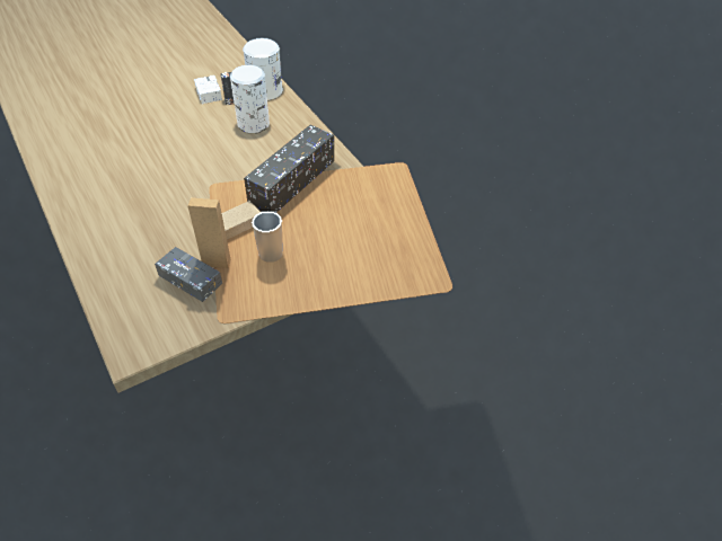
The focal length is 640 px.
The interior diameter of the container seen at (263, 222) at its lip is 4.4cm.
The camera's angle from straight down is 42 deg.
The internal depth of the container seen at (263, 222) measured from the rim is 7.2cm.
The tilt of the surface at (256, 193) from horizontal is 90 deg.
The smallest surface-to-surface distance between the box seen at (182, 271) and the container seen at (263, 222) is 7.8cm.
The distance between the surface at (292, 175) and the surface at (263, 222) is 13.1cm.
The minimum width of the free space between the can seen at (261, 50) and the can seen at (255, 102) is 5.2cm.
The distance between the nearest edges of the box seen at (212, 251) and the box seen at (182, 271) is 1.0cm.
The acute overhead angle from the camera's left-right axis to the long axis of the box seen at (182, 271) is 34 deg.
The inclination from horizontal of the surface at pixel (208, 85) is 0 deg.
